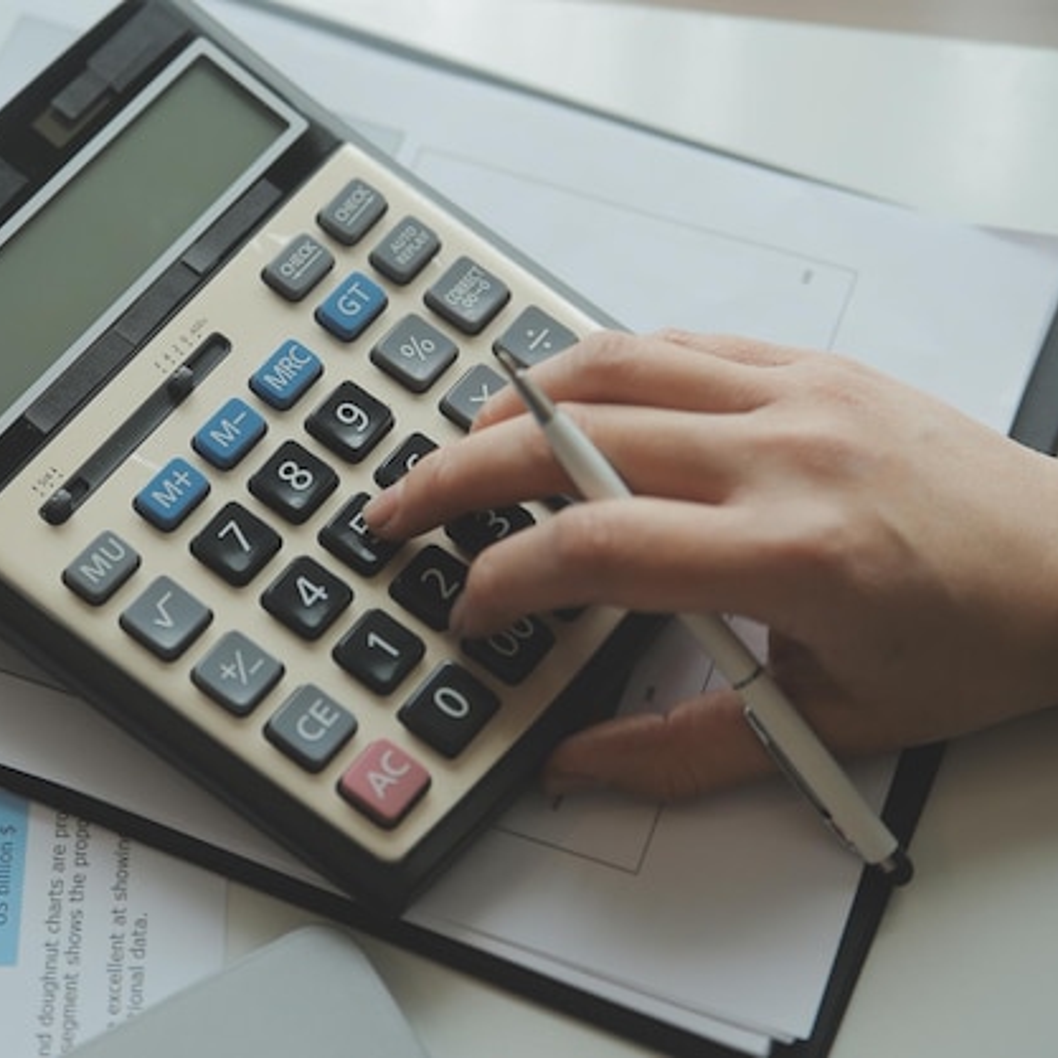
Q1. I need the width of the number key located at (450, 709).
A1. 1.5cm

Q2. Tell me how long the silver pen is, end to end.
A2. 13.3cm

